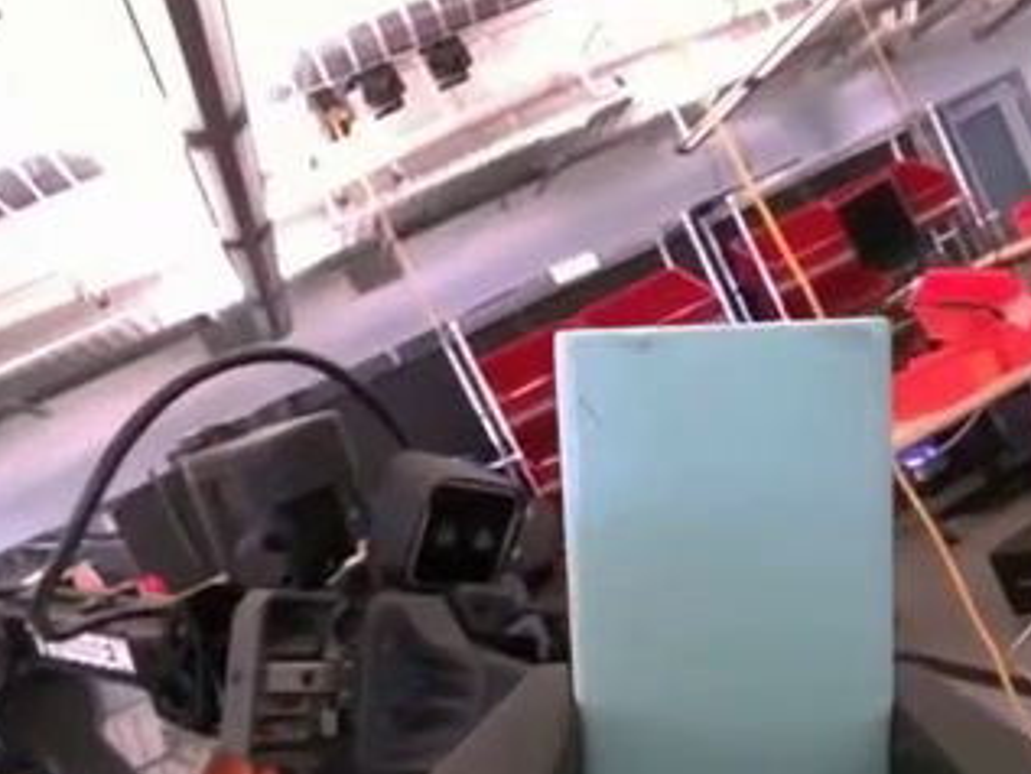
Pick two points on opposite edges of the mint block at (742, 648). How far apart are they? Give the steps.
Real size ≈ 2.9 cm
Edge pixels: (574, 655), (892, 643)
Size in pixels = √((892 - 574)² + (655 - 643)²) = 318 px
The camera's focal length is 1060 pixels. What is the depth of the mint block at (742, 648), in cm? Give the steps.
Distance from the camera = focal length · real size / size in pixels = 1060 · 2.9 / 318 = 9.7 cm
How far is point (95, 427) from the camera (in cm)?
453.0
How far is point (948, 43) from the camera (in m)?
4.625
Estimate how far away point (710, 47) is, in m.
4.416
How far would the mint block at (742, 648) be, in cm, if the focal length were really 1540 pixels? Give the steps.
Distance from the camera = focal length · real size / size in pixels = 1540 · 2.9 / 318 = 14.0 cm
